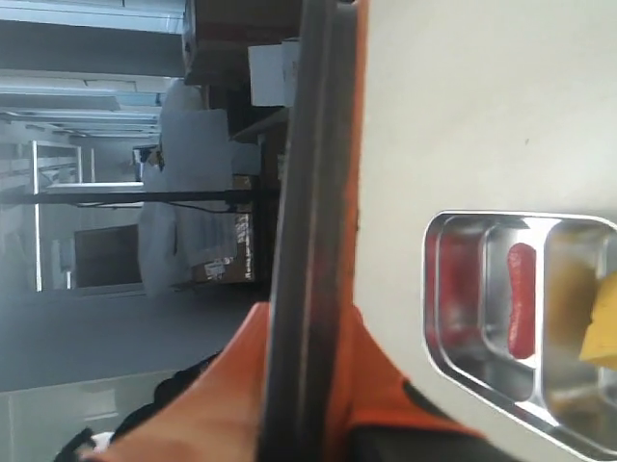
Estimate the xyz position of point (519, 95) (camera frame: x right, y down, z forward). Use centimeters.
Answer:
(18.9, -10.3, 42.7)

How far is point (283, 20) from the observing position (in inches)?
65.50

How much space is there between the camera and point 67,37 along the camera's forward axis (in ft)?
7.641

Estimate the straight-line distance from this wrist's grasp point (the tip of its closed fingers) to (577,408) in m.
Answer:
0.315

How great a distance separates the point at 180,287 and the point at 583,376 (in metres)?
1.876

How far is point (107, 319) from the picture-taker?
6.587 ft

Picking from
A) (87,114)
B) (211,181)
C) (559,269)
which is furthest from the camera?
(87,114)

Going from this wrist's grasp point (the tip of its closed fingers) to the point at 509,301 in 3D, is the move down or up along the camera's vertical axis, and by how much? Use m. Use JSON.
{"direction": "down", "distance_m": 0.051}

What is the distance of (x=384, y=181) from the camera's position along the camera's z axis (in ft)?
2.214

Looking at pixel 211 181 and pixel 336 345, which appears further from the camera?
pixel 211 181

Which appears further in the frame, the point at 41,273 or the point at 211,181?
the point at 41,273

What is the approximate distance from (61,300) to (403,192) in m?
2.245

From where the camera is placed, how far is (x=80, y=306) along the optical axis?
224.4 centimetres

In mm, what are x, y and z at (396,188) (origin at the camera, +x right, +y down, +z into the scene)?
(121, -31, 639)

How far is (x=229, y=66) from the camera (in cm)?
185.0

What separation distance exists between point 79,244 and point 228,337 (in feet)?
4.375

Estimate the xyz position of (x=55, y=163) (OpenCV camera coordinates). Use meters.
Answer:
(-2.174, -0.416, 4.141)

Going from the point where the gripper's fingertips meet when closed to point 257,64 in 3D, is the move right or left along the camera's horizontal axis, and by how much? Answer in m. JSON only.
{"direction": "left", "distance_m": 0.152}

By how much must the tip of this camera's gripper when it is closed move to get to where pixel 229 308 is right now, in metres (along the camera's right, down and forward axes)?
(-0.325, 0.380, 1.888)

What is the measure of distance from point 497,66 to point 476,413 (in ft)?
1.135

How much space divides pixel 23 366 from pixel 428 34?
5.423 ft

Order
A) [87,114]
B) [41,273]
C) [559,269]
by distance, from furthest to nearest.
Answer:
[87,114]
[41,273]
[559,269]

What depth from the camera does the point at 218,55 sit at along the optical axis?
5.584ft

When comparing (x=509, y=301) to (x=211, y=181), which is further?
(x=211, y=181)

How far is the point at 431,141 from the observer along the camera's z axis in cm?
55.9

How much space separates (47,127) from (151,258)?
2.785 metres

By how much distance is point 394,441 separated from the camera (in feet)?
0.208
